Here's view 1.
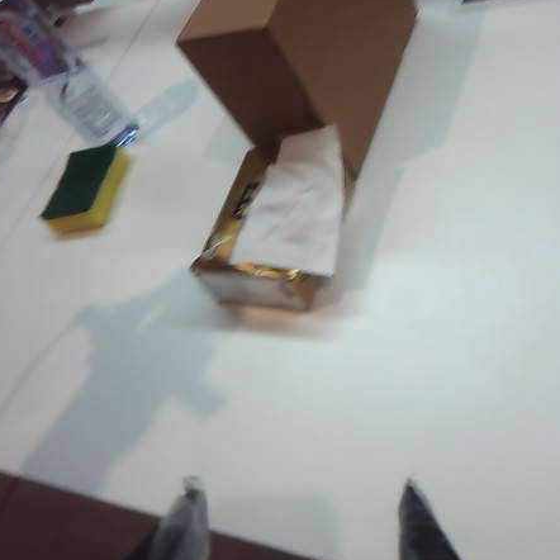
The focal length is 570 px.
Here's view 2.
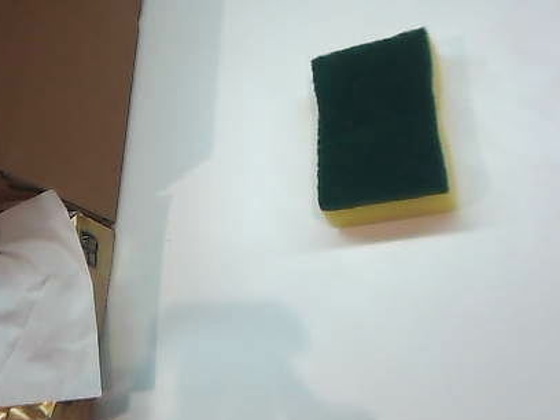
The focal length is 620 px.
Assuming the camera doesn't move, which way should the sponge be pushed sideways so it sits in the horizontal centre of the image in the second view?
Left.

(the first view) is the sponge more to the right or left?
Left.

